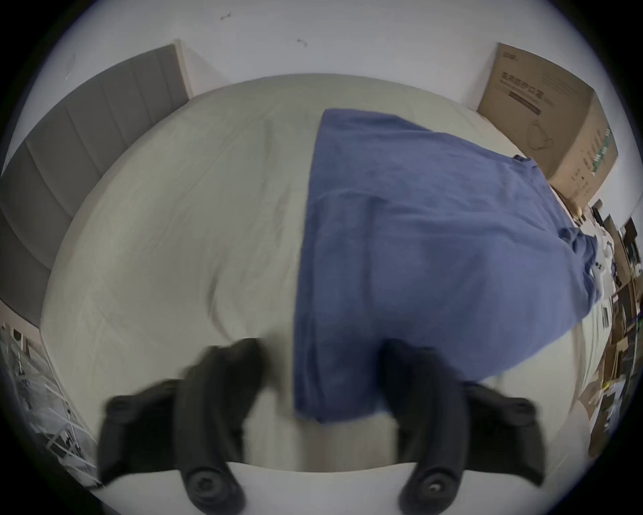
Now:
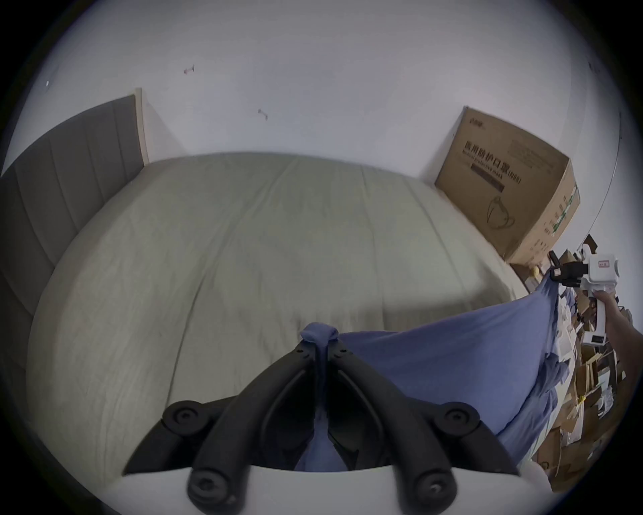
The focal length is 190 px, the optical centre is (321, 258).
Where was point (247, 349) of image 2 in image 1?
[291, 142]
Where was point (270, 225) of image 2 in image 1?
[316, 97]
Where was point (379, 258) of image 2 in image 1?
[416, 119]
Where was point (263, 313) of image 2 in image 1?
[308, 127]
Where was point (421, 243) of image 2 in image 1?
[458, 126]
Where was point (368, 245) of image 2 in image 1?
[405, 112]
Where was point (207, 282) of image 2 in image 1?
[259, 120]
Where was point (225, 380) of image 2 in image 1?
[264, 159]
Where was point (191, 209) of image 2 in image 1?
[243, 100]
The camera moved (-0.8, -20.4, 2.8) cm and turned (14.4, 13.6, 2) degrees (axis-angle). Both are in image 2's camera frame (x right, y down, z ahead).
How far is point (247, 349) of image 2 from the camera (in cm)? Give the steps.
Match in image 1: (291, 142)
Lens distortion: too large to triangulate
Depth ≈ 20.4 cm
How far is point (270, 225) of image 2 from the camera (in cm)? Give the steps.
Match in image 1: (316, 97)
Lens distortion: too large to triangulate
Depth ≈ 37.1 cm
